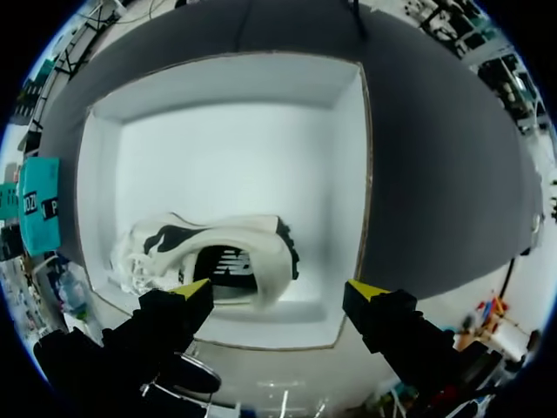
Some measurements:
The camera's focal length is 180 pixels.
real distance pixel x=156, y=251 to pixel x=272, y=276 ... 132 mm
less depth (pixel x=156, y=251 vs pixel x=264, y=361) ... pixel x=156, y=251
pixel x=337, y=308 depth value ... 174 mm
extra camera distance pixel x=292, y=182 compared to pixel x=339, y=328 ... 79 mm
